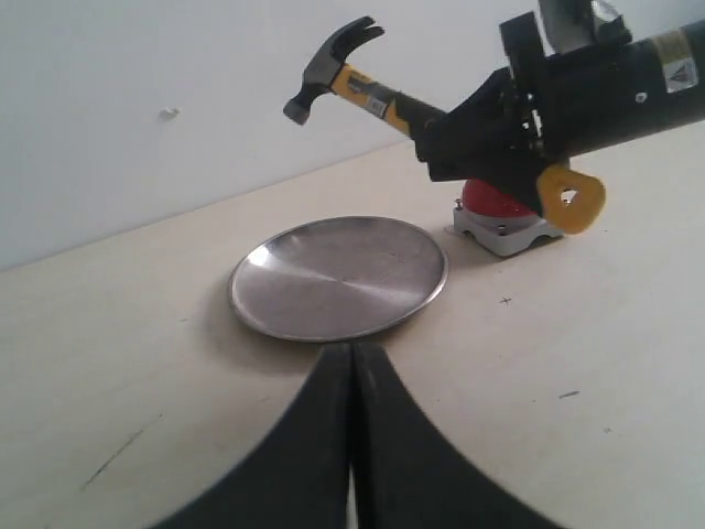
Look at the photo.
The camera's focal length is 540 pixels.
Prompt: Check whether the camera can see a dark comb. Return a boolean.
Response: False

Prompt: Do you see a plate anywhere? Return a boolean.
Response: True

